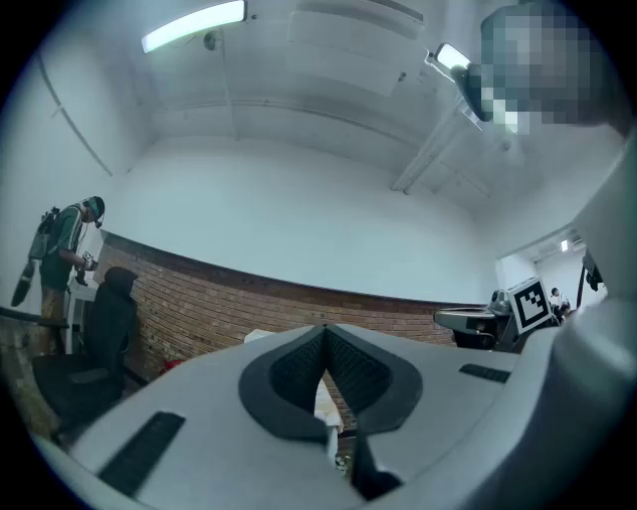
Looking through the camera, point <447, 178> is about 1.737 metres away.
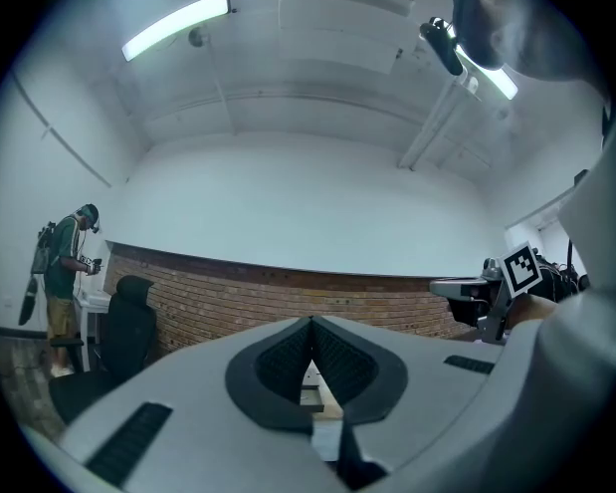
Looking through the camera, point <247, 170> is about 1.413 metres away.
